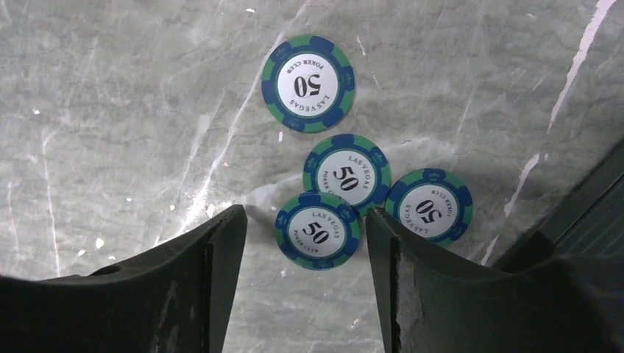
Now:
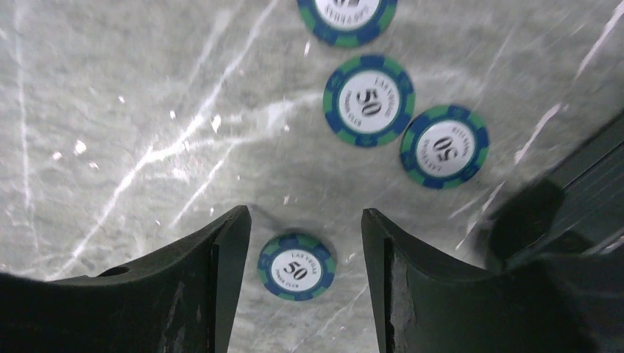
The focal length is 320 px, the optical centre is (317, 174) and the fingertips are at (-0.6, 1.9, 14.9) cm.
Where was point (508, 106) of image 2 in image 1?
[484, 162]
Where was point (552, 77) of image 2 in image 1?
[524, 129]
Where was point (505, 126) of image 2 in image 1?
[486, 181]
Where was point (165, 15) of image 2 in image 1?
[157, 127]
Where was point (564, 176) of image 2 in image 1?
[556, 227]
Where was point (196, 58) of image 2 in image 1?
[186, 158]
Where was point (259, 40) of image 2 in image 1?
[237, 135]
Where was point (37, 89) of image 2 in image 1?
[62, 199]
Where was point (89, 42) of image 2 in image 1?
[99, 156]
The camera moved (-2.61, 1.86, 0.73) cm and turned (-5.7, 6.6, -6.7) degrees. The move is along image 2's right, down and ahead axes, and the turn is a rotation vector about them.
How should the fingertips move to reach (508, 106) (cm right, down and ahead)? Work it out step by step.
Match in image 1: (484, 162)
Lens distortion: small
With the camera's turn undone = (484, 162) rotated by (5.7, -6.6, 6.7) degrees = (442, 148)
Shift in x = 442 - 508 = -66 px
Pixels from centre = 442 - 317 = 125 px
Depth = (focal length * move right - pixels from centre * move ahead) / shift = (320 * (-2.61) - 125 * 0.73) / (-66) = (-835.2 - 91.25) / (-66) = -926.45 / (-66) = 14.0 cm
Right of the camera = (x - centre x) * depth / focal length = (508 - 317) * 14.0 / 320 = 8.4 cm
Down from the camera = (y - centre y) * depth / focal length = (106 - 174) * 14.0 / 320 = -3.0 cm
Offset = (right, down, depth) - fingertips = (8.4, -3.0, 14.0) - (-0.6, 1.9, 14.9) = (9.0, -4.9, -0.9) cm
Between the fingers? no
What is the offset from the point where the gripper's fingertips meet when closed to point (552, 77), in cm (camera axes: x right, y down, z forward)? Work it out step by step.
Match in image 1: (524, 129)
Lens distortion: small
With the camera's turn undone = (524, 129) rotated by (5.7, -6.6, 6.7) degrees = (483, 121)
Shift in x = 483 - 552 = -69 px
Pixels from centre = 483 - 317 = 166 px
Depth = (focal length * move right - pixels from centre * move ahead) / shift = (320 * (-2.61) - 166 * 0.73) / (-69) = (-835.2 - 121.18) / (-69) = -956.38 / (-69) = 13.9 cm
Right of the camera = (x - centre x) * depth / focal length = (552 - 317) * 13.9 / 320 = 10.2 cm
Down from the camera = (y - centre y) * depth / focal length = (77 - 174) * 13.9 / 320 = -4.2 cm
Offset = (right, down, depth) - fingertips = (10.2, -4.2, 13.9) - (-0.6, 1.9, 14.9) = (10.8, -6.1, -1.0) cm
Between the fingers? no
